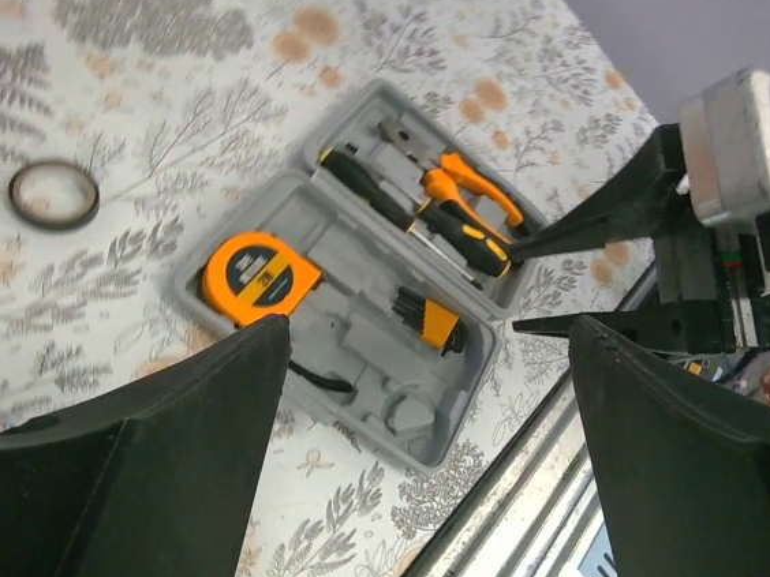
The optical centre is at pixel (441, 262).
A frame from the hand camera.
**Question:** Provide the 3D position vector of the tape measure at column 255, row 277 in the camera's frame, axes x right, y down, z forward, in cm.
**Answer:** (-11.1, 1.0, 32.0)

